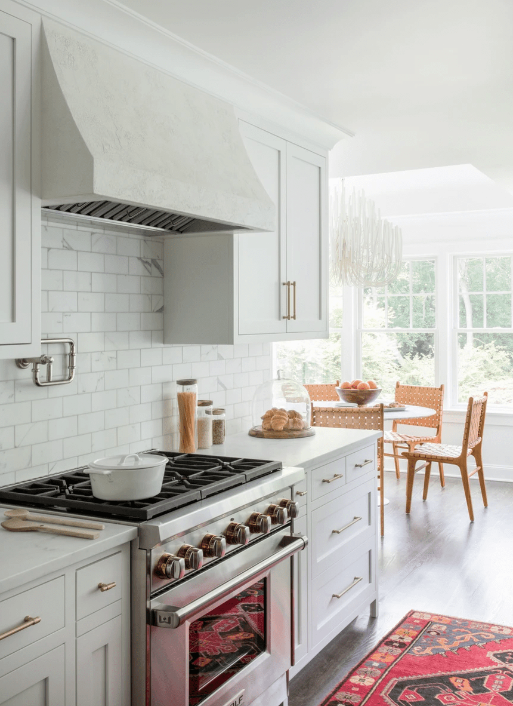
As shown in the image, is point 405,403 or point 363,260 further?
point 405,403

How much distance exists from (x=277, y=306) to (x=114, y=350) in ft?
2.84

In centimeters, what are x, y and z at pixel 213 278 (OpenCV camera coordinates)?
(-18, -32, 289)

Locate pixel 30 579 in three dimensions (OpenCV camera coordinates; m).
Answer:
(-0.51, 0.51, 1.51)

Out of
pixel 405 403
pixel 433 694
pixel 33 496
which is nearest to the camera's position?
pixel 33 496

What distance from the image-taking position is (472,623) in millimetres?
3414

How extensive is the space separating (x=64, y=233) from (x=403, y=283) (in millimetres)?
5331

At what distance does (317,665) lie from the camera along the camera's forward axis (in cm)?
300

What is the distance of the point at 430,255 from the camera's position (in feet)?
23.2

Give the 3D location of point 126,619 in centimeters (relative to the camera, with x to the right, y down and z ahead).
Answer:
(-35, 72, 182)

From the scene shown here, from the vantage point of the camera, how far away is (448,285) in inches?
275

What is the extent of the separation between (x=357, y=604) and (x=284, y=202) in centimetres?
199

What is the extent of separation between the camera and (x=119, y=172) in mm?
1932

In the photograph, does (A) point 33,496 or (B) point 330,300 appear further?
(B) point 330,300

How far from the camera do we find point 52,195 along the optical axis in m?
1.94

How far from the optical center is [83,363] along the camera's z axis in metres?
2.54

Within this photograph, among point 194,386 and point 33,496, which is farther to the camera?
point 194,386

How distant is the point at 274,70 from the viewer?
2.72 meters

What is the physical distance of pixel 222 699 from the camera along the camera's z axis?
6.86 ft

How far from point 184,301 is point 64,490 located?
42.4 inches

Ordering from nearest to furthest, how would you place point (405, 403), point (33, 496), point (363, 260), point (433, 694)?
point (33, 496), point (433, 694), point (363, 260), point (405, 403)

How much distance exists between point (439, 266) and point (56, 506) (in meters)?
5.77

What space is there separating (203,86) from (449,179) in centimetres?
424
